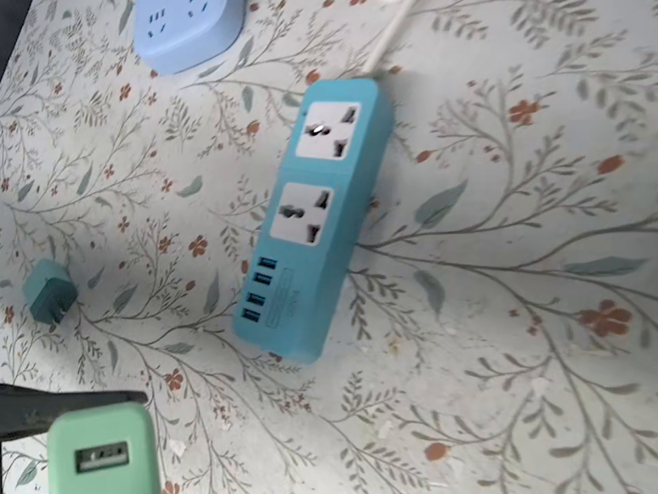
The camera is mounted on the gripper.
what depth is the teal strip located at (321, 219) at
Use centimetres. 27.4 centimetres
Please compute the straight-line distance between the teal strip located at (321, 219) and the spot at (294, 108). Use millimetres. 108 millimetres
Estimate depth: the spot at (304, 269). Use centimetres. 26.9 centimetres
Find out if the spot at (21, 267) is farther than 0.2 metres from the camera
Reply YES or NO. YES
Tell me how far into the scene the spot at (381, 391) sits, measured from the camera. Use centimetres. 26.5 centimetres
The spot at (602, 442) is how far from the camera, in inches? 8.9 inches
